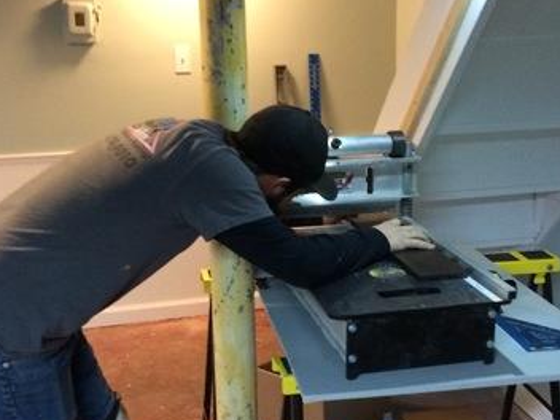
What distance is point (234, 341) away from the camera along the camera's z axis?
185 centimetres

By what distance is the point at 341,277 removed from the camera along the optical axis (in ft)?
5.06

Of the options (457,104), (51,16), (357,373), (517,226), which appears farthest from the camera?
(51,16)

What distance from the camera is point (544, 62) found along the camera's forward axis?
6.65ft

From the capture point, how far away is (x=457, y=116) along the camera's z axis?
2.07 metres

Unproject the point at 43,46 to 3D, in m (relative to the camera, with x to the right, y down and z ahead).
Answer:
(-1.00, -0.69, 3.51)

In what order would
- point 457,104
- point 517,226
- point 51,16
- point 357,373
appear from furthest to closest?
point 51,16
point 517,226
point 457,104
point 357,373

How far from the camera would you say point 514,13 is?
1868mm

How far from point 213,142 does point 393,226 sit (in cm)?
46

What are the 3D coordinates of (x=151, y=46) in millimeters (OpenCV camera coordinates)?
(-559, -714, 3600)

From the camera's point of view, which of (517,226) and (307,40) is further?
(307,40)

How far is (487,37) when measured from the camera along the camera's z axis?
190cm

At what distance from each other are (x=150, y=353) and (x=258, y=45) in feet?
4.77

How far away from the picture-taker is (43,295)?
1.58 m

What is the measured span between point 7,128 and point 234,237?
2370mm

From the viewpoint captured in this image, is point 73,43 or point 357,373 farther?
point 73,43

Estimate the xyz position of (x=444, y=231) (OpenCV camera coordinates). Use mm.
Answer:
(502, 65, 2432)

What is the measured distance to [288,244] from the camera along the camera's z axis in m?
1.49

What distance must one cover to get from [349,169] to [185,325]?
2.09m

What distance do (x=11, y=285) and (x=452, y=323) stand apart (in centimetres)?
84

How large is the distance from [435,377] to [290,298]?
48 cm

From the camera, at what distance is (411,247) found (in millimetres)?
1686

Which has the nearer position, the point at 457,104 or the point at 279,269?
the point at 279,269
